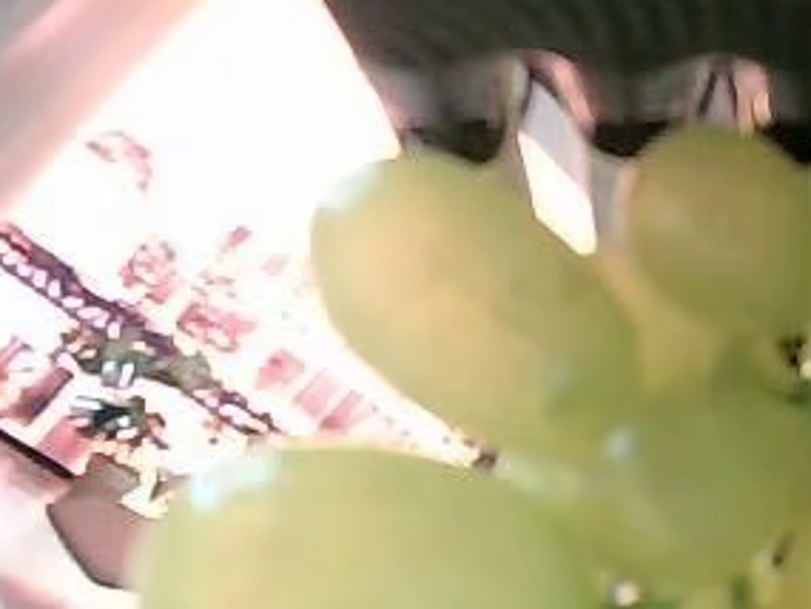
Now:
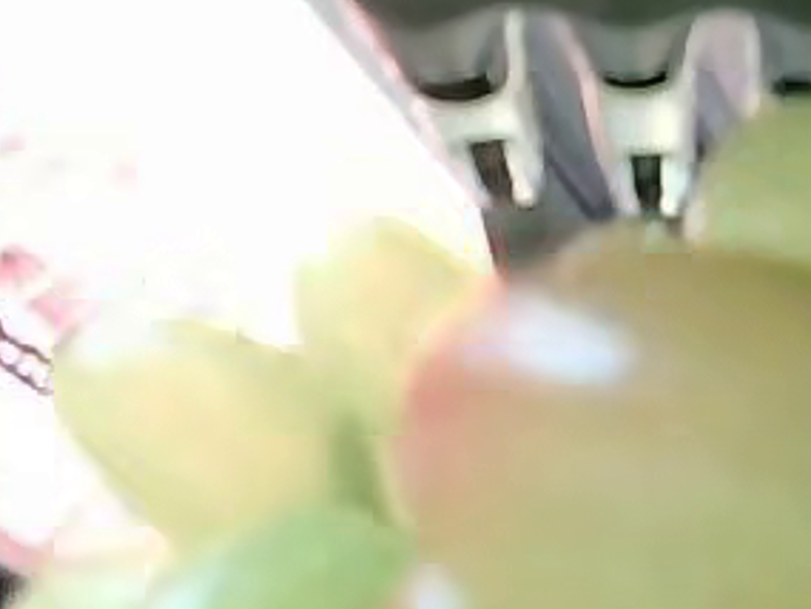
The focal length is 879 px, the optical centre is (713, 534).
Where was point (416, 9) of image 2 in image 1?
on the gripper
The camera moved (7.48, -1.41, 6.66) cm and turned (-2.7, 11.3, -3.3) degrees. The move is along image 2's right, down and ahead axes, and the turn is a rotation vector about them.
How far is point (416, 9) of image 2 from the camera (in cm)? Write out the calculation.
Match in image 1: it moves with the camera, so can't triangulate
Depth ≈ 7.6 cm
